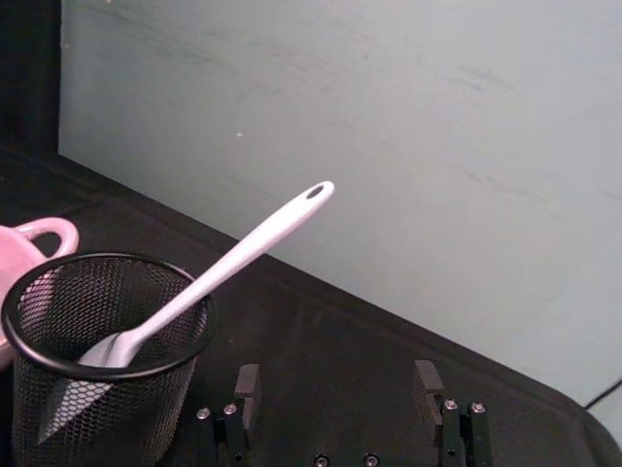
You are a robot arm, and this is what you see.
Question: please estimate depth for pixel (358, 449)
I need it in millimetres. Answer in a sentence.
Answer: In camera coordinates, pixel (358, 449) has a depth of 284 millimetres.

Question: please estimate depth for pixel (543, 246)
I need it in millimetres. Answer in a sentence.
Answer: In camera coordinates, pixel (543, 246) has a depth of 666 millimetres.

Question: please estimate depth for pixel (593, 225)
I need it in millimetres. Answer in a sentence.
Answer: In camera coordinates, pixel (593, 225) has a depth of 634 millimetres.

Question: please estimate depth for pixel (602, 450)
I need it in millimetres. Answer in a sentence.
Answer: In camera coordinates, pixel (602, 450) has a depth of 365 millimetres.

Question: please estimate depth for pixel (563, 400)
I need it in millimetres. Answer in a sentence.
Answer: In camera coordinates, pixel (563, 400) has a depth of 403 millimetres.

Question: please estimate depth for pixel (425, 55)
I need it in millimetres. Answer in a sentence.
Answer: In camera coordinates, pixel (425, 55) has a depth of 613 millimetres.

